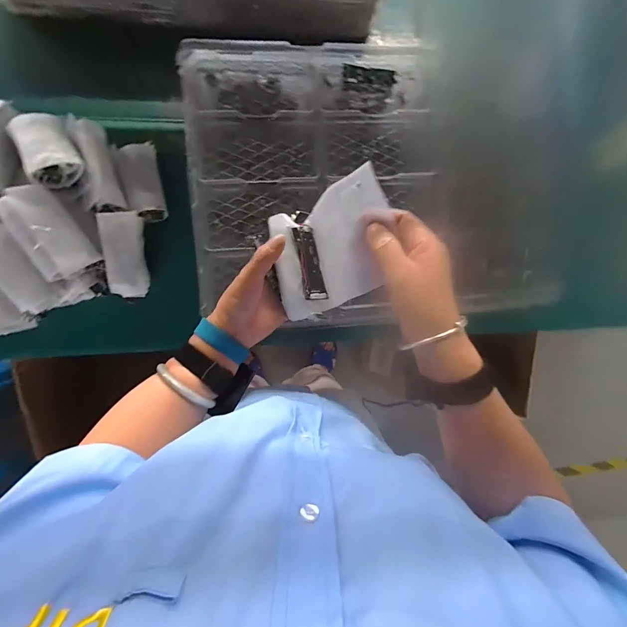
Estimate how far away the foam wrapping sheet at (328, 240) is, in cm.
34.0
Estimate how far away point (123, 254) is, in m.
0.46
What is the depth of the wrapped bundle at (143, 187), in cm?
50.0
